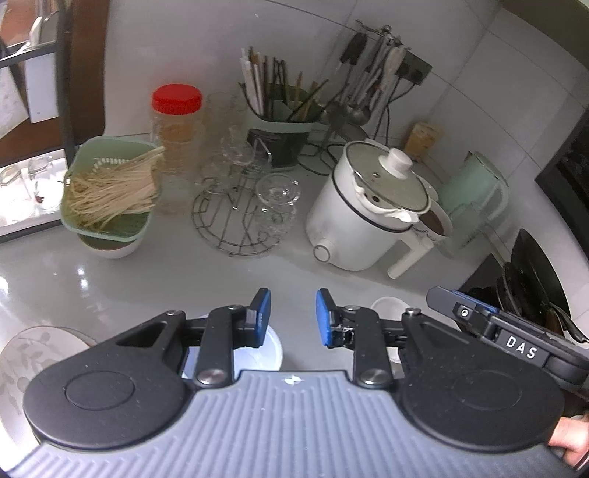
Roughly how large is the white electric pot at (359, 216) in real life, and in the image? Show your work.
Real size ~ 22.7 cm
Opposite edges: (364, 141), (370, 265)
Size in pixels = sqrt((370 - 364)**2 + (265 - 141)**2) = 124 px
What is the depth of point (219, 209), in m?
0.49
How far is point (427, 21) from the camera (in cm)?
56.0
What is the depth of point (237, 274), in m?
0.43
